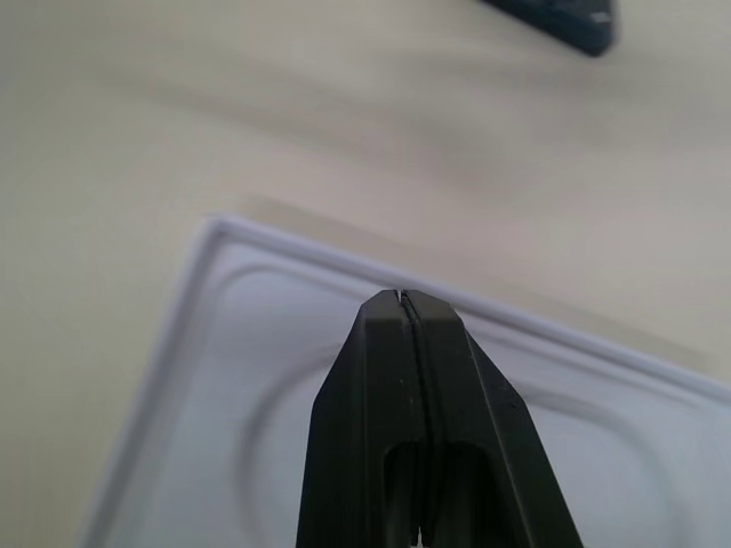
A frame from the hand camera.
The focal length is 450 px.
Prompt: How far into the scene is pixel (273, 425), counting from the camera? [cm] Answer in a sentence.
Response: Pixel (273, 425) is at a depth of 10.1 cm.

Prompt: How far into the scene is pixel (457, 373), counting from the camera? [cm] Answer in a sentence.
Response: Pixel (457, 373) is at a depth of 6.6 cm.

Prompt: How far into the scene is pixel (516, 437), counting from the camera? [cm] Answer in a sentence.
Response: Pixel (516, 437) is at a depth of 6.0 cm.

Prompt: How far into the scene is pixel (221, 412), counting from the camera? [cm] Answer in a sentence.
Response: Pixel (221, 412) is at a depth of 9.9 cm.

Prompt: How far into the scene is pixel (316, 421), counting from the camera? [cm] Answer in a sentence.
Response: Pixel (316, 421) is at a depth of 6.4 cm.

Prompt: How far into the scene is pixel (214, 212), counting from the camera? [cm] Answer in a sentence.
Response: Pixel (214, 212) is at a depth of 12.3 cm.

